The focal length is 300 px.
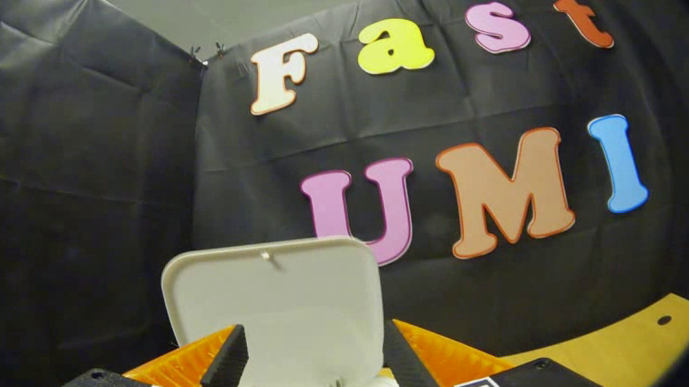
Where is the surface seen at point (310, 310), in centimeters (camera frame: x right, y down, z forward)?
(-2.7, 11.3, 22.5)

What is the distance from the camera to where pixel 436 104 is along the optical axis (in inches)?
27.85

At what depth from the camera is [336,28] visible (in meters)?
0.84

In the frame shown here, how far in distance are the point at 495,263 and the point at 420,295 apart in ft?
0.69

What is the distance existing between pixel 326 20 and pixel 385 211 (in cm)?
78.5

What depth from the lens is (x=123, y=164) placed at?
0.58 m

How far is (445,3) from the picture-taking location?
2.326 ft

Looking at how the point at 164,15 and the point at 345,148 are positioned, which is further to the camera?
the point at 164,15

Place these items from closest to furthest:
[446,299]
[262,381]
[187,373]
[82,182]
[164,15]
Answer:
[187,373] → [262,381] → [82,182] → [446,299] → [164,15]

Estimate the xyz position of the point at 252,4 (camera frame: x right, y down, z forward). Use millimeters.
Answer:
(-627, -1587, 1612)

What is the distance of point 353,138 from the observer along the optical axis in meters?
0.78

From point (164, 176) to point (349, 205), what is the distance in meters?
0.56

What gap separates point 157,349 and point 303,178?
0.70 m

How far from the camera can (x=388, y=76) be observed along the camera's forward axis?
2.507 ft

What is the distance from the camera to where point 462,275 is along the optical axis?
2.153ft

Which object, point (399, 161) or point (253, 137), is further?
point (253, 137)

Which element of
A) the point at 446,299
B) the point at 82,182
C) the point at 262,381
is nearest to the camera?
the point at 262,381

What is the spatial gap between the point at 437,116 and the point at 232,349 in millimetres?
729

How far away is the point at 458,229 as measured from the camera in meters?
0.67

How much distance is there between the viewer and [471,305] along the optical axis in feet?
2.10

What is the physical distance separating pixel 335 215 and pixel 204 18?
2077 mm

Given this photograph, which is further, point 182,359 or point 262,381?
point 262,381

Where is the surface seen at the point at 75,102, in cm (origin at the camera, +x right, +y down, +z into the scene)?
(-61.2, -23.7, 41.3)
